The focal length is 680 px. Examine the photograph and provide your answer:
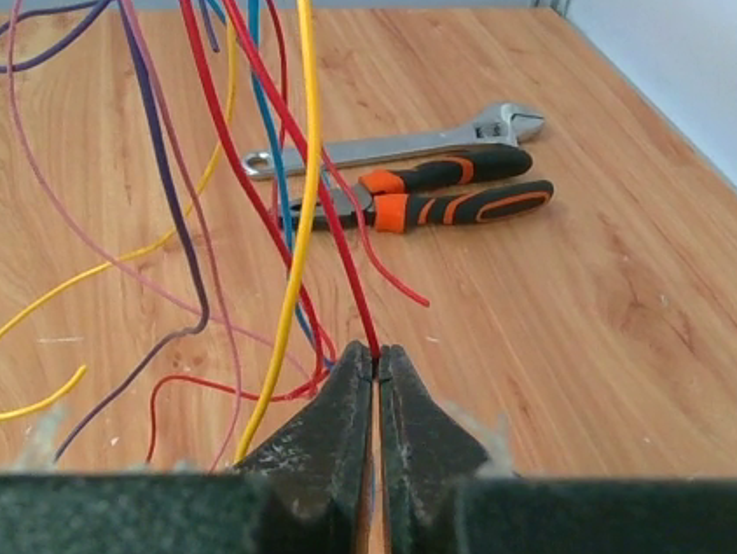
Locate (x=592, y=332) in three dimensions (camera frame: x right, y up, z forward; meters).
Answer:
(0.135, -0.034, 0.406)

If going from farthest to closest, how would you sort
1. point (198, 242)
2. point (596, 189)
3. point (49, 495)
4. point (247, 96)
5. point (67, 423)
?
point (247, 96) → point (596, 189) → point (198, 242) → point (67, 423) → point (49, 495)

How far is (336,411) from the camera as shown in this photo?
102 mm

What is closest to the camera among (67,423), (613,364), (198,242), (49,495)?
(49,495)

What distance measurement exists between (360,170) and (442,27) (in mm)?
266

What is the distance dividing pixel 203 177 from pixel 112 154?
6.8 cm

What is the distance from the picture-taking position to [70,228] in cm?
41.7

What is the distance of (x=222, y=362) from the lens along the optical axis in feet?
1.183

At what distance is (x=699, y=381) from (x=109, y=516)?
0.412 meters

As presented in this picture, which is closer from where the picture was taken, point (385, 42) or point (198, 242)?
point (198, 242)

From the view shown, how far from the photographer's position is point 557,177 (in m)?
0.516

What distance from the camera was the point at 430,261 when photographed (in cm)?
43.4

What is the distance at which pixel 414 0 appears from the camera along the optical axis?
2.429 ft

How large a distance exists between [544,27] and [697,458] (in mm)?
504

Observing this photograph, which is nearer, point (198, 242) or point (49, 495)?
point (49, 495)

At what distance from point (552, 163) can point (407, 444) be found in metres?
0.474

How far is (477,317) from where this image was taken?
40.4 cm

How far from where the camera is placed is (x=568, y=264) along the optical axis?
447mm

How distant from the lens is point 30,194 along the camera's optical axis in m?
0.435

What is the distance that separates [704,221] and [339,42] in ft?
1.154

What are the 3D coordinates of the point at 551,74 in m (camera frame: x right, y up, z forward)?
(0.172, 0.191, 0.633)

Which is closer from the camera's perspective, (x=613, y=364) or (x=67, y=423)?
(x=67, y=423)

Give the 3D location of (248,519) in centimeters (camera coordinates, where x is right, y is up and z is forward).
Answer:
(-0.6, -1.2, 3.3)
